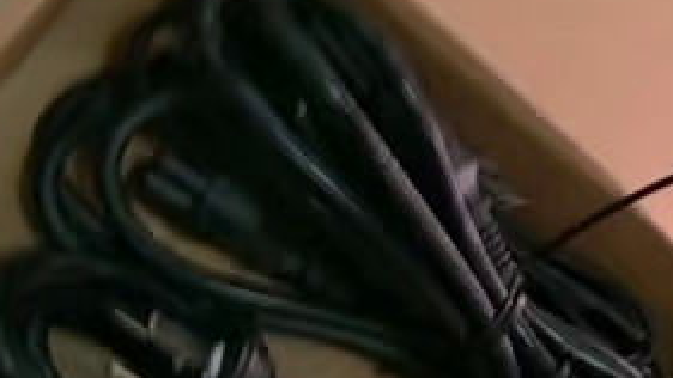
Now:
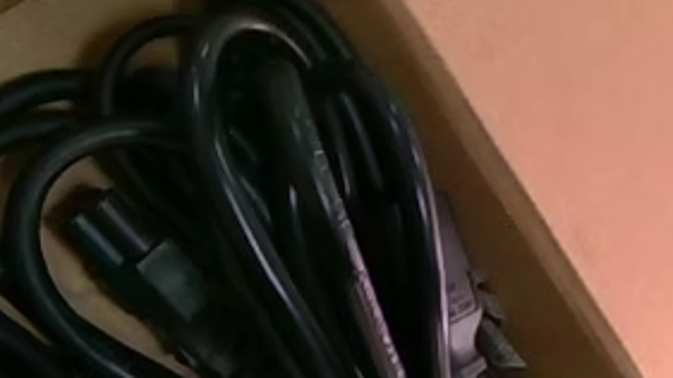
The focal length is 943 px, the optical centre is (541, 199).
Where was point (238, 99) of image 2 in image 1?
[242, 47]
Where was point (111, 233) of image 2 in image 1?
[178, 181]
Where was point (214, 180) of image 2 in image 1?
[245, 110]
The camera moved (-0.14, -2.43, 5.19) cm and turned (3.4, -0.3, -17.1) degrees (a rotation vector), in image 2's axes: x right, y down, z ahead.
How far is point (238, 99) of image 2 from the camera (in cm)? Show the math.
Same point in image 1: (242, 47)
Lens distortion: small
Corrected for the turn = (242, 47) rotated by (-3.4, 0.3, 17.1) degrees = (299, 24)
Shift in y = 24 − 99 = -75 px
Pixels from centre = 24 − 199 = -175 px
Depth = (focal length × move down − pixels from centre × move ahead) / shift = (943 × (-2.43) − (-175) × 5.19) / (-75) = (-2291.49 − (-908.25)) / (-75) = -1383.24 / (-75) = 18.4 cm
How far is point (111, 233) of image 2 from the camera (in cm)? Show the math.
Same point in image 1: (178, 181)
Lens distortion: small
Corrected for the turn = (178, 181) rotated by (-3.4, 0.3, 17.1) degrees = (198, 131)
Shift in y = 131 − 233 = -102 px
Pixels from centre = 131 − 199 = -68 px
Depth = (focal length × move down − pixels from centre × move ahead) / shift = (943 × (-2.43) − (-68) × 5.19) / (-102) = (-2291.49 − (-352.92)) / (-102) = -1938.57 / (-102) = 19.0 cm
